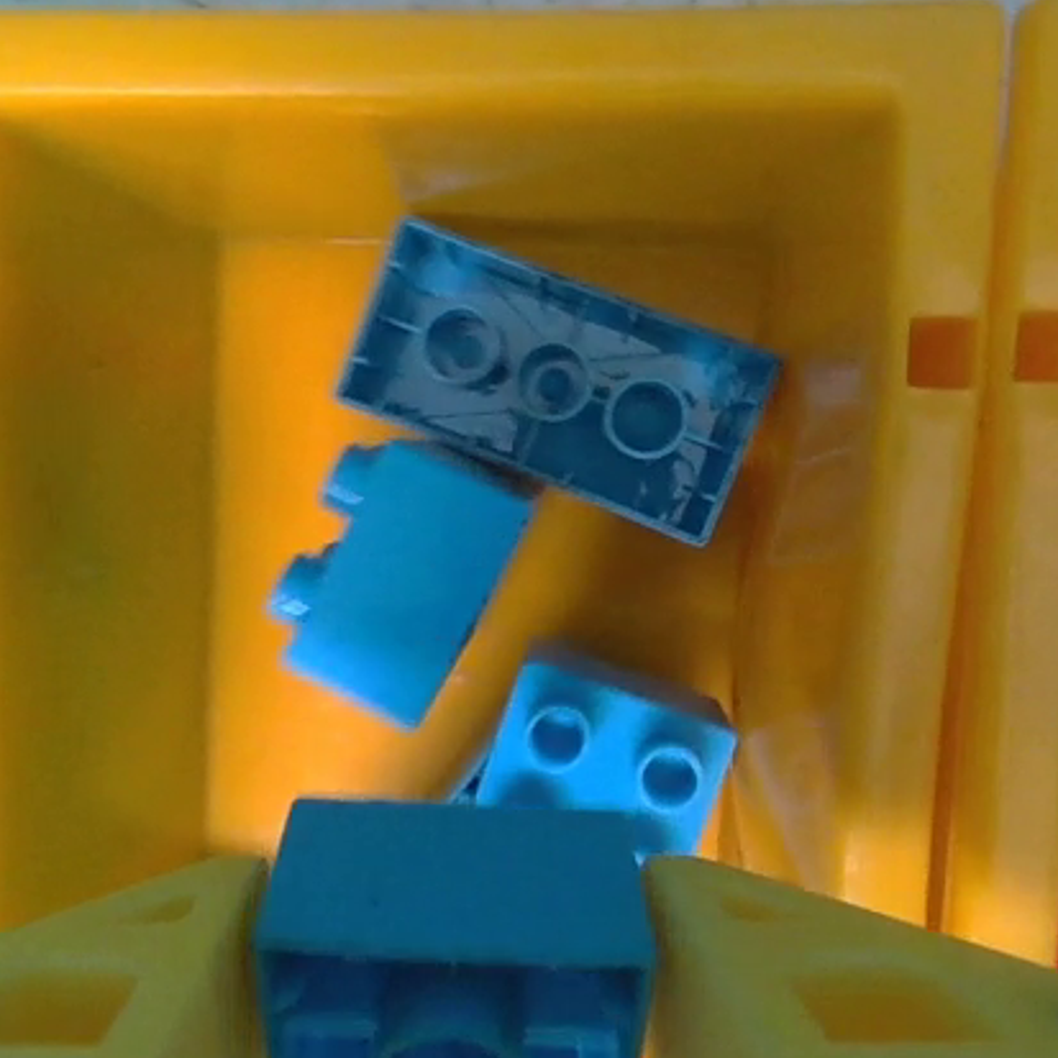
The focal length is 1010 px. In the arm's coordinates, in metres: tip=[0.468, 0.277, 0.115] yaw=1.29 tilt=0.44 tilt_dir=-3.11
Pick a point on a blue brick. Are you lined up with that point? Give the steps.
Blue brick: at (449, 997)
Where the gripper would land: (454, 905)
Gap right in the image ~ 0.002 m
Gap up in the image ~ -0.002 m
Image right, in the arm's axes = (cos(yaw), sin(yaw)) = (cos(1.29), sin(1.29)) = (0.277, 0.961)
Image up, in the arm's axes = (-sin(yaw), cos(yaw)) = (-0.961, 0.277)
Move = gap right * image right + gap up * image up = 0.002 * (0.277, 0.961) + (-0.002) * (-0.961, 0.277) = (0.002, 0.001) m
New position = tip + move = (0.468, 0.277) + (0.002, 0.001) = (0.470, 0.278) m
Distance to move = sqrt(0.002**2 + 0.001**2) = 0.002 m
Lined up (within 0.02 m)? 0.002 < 0.02, so yes
